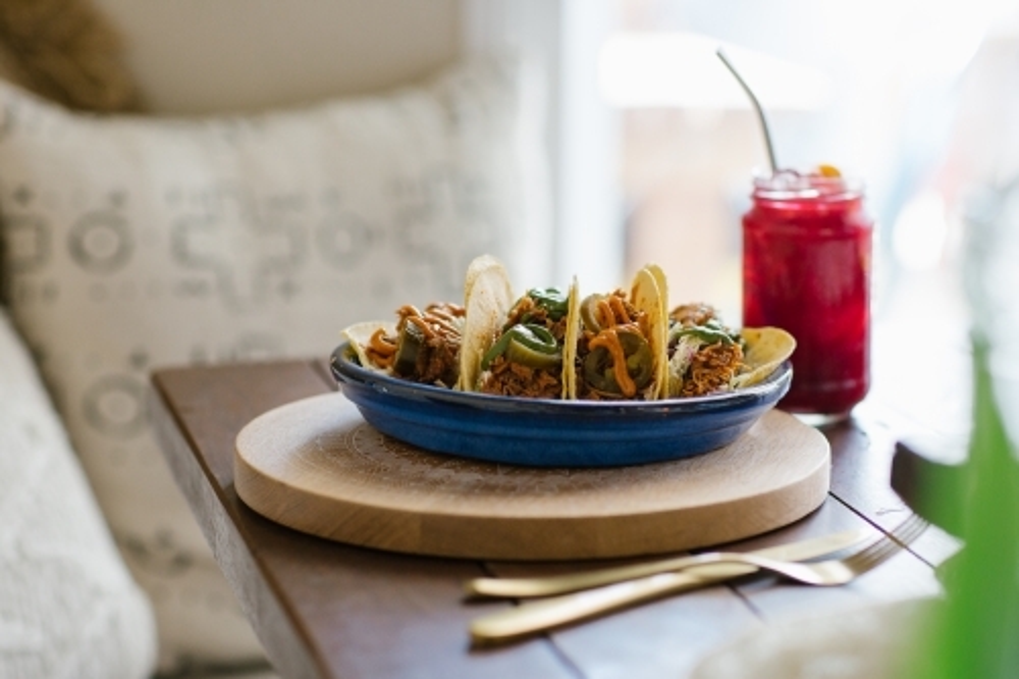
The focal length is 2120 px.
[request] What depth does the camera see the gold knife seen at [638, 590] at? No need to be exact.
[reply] 95 centimetres
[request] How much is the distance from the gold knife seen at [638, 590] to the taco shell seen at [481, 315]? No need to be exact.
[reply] 24 centimetres
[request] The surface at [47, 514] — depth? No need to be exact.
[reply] 149 centimetres
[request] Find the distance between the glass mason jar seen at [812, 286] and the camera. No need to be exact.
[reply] 126 centimetres
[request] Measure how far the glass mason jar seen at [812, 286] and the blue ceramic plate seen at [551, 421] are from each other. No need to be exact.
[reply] 26 centimetres
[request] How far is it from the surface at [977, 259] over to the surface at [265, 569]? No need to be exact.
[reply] 44 centimetres
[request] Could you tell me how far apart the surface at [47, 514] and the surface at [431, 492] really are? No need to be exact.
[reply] 53 centimetres
